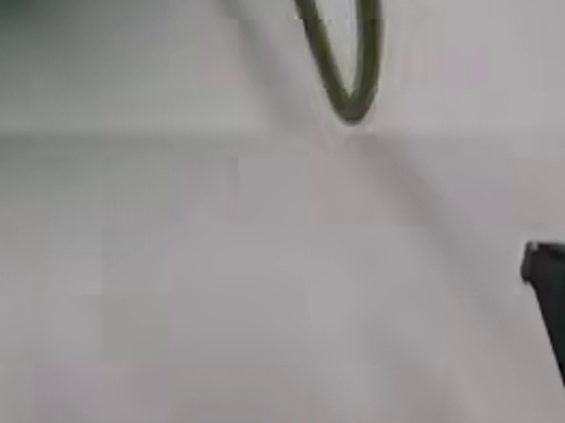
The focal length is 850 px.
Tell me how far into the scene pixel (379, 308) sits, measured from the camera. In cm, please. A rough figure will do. About 19 cm.
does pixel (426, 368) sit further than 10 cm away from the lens Yes.
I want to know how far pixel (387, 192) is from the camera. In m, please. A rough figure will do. About 0.20 m.
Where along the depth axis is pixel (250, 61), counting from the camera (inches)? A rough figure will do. About 8 in.
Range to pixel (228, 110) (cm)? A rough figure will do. About 19 cm.
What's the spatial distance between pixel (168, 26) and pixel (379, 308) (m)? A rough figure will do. About 0.08 m.
